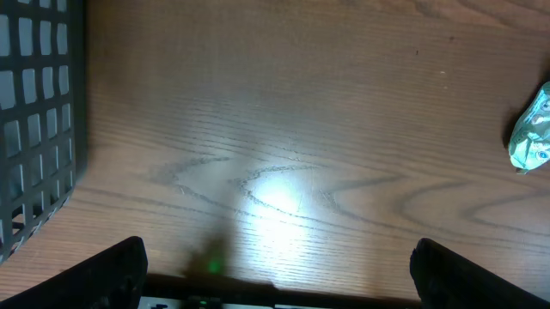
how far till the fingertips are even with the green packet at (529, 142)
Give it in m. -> 0.206
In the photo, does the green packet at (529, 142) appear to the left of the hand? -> Nope
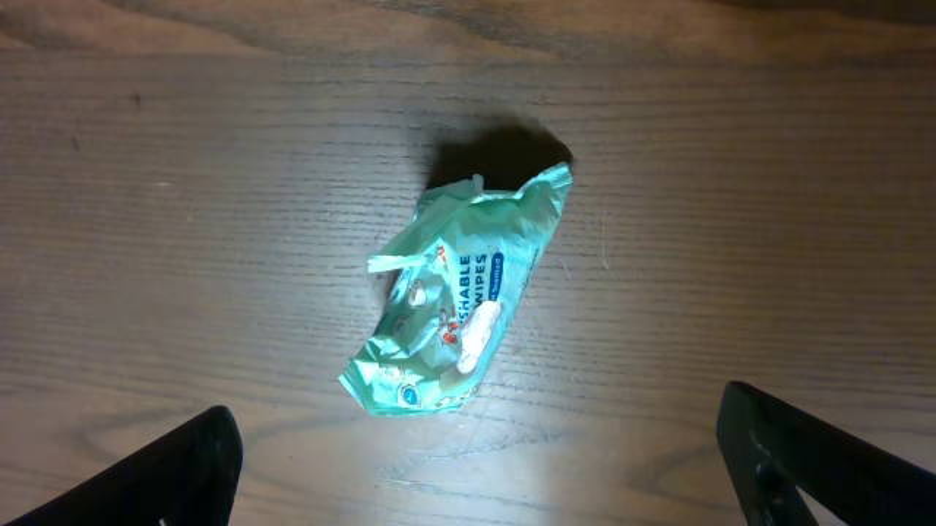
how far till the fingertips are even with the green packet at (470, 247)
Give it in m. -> 0.072
